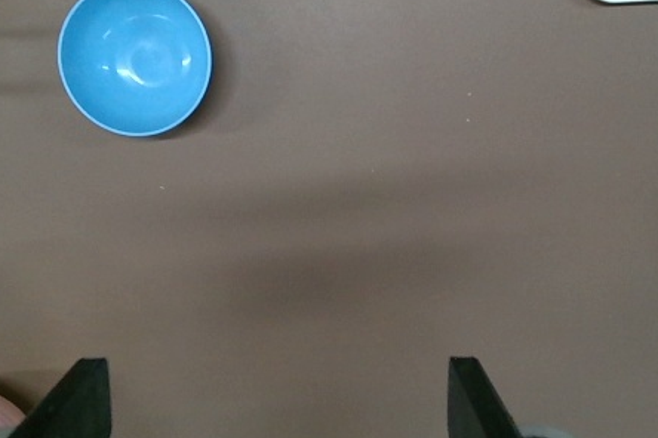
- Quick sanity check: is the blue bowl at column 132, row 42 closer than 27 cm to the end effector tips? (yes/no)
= no
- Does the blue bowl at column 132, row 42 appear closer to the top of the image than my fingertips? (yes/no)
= yes
